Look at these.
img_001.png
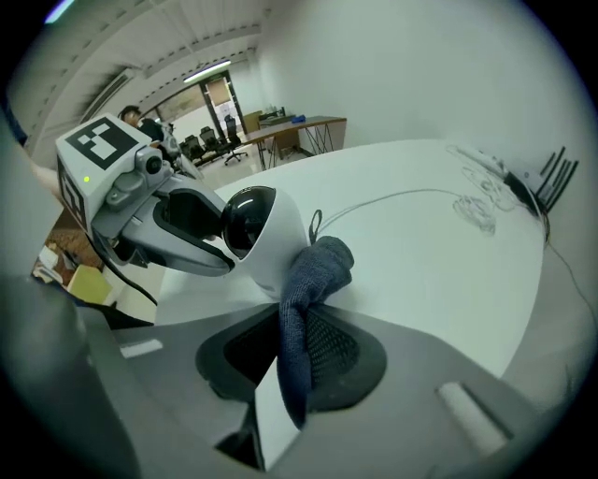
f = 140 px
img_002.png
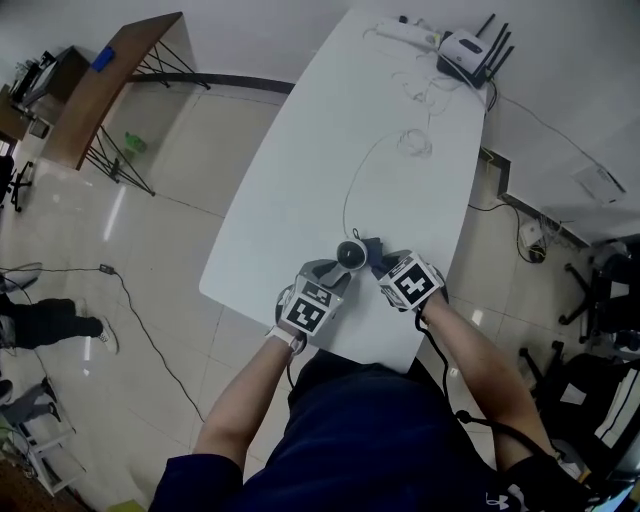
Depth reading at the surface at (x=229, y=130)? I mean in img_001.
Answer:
2.72 meters.
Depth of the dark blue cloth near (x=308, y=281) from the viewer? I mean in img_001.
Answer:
0.10 meters.
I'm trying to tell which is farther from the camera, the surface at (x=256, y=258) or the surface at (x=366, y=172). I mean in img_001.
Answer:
The surface at (x=366, y=172).
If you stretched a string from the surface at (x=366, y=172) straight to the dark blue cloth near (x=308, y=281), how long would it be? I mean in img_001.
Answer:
0.31 meters.
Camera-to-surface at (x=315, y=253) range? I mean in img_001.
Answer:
0.11 meters.
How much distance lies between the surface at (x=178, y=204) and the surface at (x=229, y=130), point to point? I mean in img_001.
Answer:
3.88 meters.
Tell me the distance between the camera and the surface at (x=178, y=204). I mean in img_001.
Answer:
0.12 meters.
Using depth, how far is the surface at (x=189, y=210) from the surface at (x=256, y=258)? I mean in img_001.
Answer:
0.10 meters.
